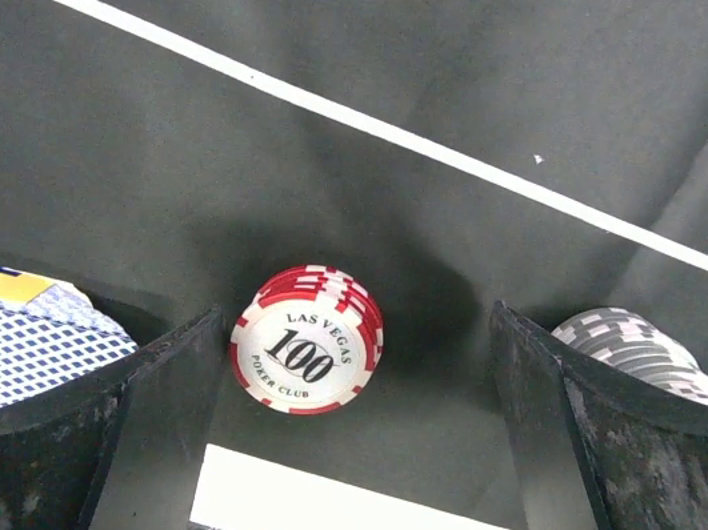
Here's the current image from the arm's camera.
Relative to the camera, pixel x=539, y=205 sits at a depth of 15 cm.
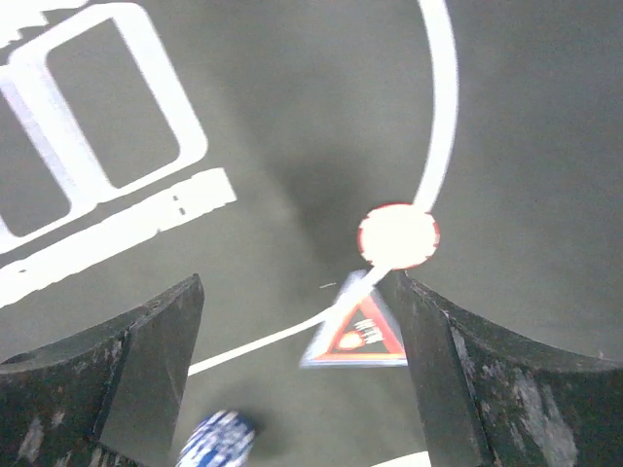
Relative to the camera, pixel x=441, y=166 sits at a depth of 22 cm.
